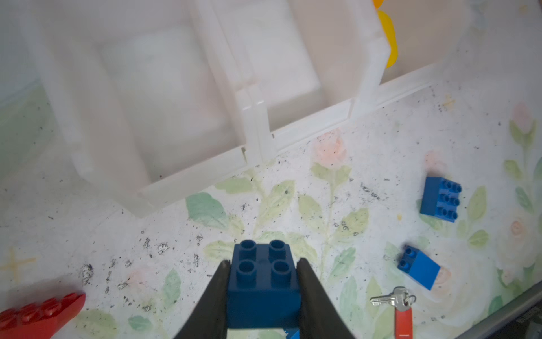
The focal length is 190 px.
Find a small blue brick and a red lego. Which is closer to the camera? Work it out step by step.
Small blue brick: at (416, 264), depth ≈ 23.0 cm
Red lego: at (53, 312), depth ≈ 15.6 cm
Depths: 15.6 < 23.0
Answer: red lego
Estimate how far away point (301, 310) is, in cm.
7.8
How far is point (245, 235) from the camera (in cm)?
21.1
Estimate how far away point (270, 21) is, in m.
0.23
